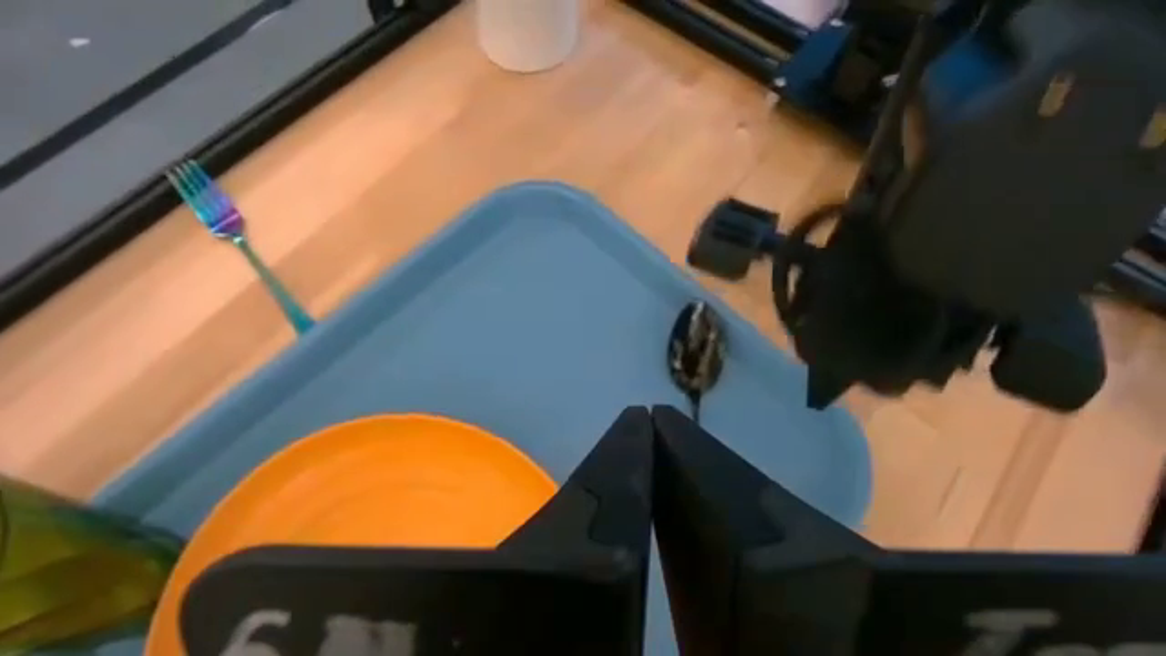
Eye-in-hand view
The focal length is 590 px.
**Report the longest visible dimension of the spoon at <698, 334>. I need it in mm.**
Best guess, 74mm.

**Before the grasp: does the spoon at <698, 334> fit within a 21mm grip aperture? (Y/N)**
N

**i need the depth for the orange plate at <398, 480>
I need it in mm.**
It's about 381mm away.

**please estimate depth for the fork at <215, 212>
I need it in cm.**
The camera is 47.1cm from the fork at <215, 212>.

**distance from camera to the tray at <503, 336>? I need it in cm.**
About 44.2cm.

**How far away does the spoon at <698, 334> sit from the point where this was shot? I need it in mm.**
About 430mm.

